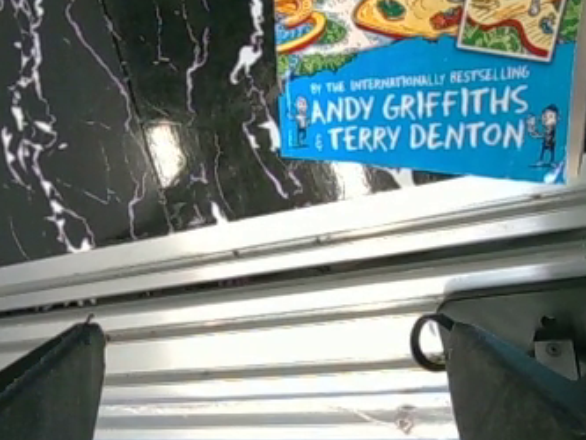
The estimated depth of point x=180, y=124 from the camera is 36.6 cm.
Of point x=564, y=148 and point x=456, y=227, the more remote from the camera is point x=456, y=227.
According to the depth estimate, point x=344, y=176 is 33.5 cm from the camera.
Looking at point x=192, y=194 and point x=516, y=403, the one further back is point x=192, y=194.
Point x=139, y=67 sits 36.7 cm from the camera.
